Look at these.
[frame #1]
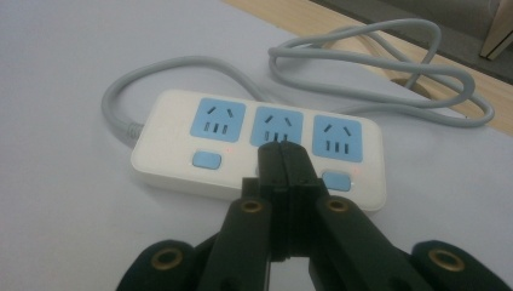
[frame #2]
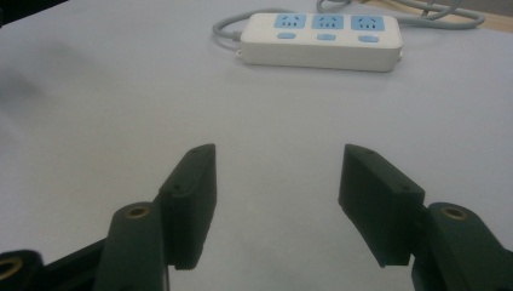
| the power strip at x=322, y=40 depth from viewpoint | 27.0 cm |
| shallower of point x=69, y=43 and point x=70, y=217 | Point x=70, y=217 |
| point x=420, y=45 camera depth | 30.3 cm |
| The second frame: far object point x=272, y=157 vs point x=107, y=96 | Point x=107, y=96 |
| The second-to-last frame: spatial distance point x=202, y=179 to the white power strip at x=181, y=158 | 2.1 cm |
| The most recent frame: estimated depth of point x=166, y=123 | 25.3 cm |
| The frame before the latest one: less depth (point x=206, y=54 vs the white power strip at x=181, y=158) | The white power strip at x=181, y=158 |
